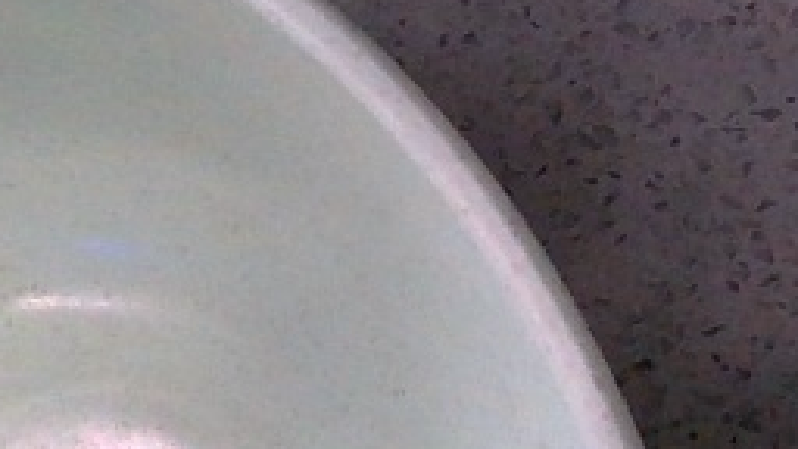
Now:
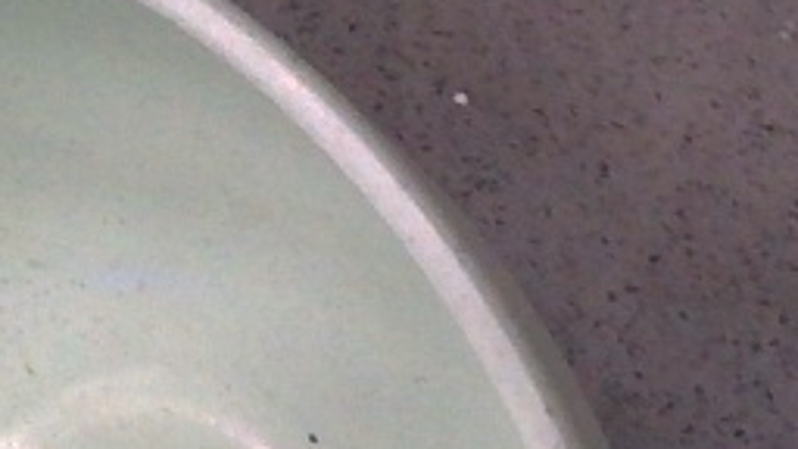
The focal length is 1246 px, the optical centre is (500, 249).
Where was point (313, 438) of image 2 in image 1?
moved
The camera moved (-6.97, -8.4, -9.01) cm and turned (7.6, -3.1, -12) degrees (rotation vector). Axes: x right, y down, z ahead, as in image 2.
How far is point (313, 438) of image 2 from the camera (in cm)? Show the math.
Match in image 1: it moved, so can't triangulate
Depth by eye ≈ 13.1 cm
